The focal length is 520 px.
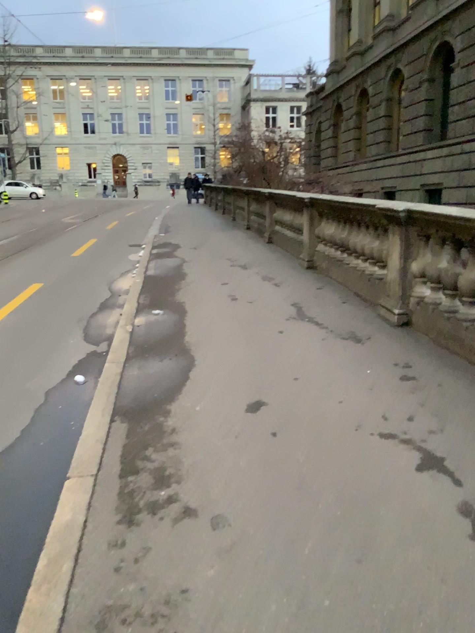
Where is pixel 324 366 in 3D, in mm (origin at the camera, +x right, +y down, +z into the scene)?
(655, 422, 3914)

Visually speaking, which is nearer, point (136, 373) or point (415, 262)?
point (136, 373)

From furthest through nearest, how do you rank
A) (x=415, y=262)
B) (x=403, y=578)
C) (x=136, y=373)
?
1. (x=415, y=262)
2. (x=136, y=373)
3. (x=403, y=578)

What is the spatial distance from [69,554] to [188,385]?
1.71m

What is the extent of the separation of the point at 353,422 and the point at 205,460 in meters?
0.92

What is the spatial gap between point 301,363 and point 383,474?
1.53 metres

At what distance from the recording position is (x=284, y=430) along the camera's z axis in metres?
2.99

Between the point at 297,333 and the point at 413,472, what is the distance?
7.21 feet

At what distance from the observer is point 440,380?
3.56 m

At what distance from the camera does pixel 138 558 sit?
2033mm

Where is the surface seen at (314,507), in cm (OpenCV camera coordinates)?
(34, 87, 231)

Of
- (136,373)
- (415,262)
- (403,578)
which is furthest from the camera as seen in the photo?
(415,262)

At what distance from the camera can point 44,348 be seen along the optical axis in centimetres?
478

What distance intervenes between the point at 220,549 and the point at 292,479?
0.57m

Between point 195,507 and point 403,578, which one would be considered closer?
point 403,578

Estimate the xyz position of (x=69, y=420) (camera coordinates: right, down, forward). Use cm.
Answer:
(-108, 71, 337)

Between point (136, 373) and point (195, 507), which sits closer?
point (195, 507)

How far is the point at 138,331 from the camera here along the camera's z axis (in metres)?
4.99

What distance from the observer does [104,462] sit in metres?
2.74

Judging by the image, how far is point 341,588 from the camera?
186 centimetres

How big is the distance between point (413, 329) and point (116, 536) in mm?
3211

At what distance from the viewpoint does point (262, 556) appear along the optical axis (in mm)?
2021

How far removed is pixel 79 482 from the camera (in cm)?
258
